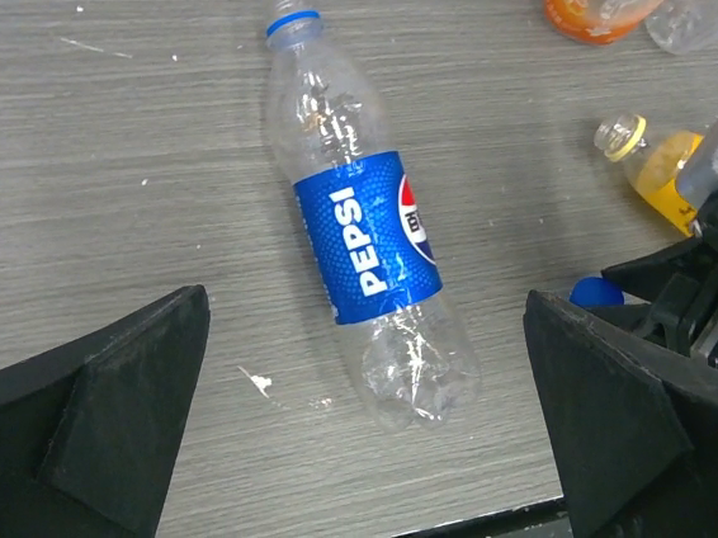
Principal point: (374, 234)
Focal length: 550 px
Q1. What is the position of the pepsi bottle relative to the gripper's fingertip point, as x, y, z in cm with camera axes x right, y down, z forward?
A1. (1.7, 3.3, 12.4)

